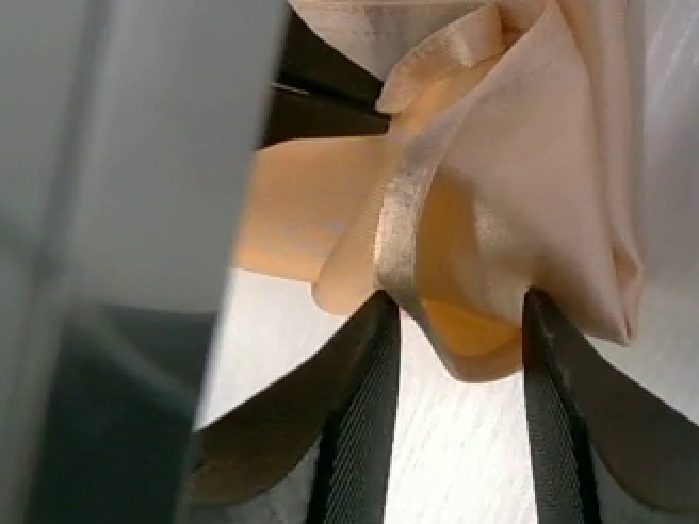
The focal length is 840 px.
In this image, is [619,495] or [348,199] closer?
[619,495]

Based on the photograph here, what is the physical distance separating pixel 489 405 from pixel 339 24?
9.1cm

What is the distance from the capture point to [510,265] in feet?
0.48

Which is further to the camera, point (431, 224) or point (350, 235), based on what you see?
point (350, 235)

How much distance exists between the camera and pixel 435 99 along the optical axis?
0.16 meters

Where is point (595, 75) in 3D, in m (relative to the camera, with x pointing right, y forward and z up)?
(0.043, 0.139, 0.032)

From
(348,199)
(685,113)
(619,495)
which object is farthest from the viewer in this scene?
(348,199)

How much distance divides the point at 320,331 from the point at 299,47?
0.315 feet

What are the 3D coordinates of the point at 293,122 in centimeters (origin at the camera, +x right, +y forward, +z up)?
(-0.9, 14.5, 2.4)

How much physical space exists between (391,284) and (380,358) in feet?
0.07

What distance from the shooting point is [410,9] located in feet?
0.55

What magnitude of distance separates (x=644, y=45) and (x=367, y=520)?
88 millimetres

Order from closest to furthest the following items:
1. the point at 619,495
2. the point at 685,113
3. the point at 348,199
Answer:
1. the point at 619,495
2. the point at 685,113
3. the point at 348,199

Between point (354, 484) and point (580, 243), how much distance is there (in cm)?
6.3

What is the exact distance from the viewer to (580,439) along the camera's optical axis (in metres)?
0.08

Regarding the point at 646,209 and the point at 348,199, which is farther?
the point at 348,199

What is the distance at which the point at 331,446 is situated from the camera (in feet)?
0.28

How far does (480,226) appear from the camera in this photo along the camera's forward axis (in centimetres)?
14.5

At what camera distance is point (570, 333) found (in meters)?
0.11

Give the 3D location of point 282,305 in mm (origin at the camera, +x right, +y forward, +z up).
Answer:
(-17, 228, -11)

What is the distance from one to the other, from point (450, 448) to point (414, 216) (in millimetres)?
80

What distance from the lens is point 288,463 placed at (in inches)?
2.90

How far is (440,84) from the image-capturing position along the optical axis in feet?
0.52
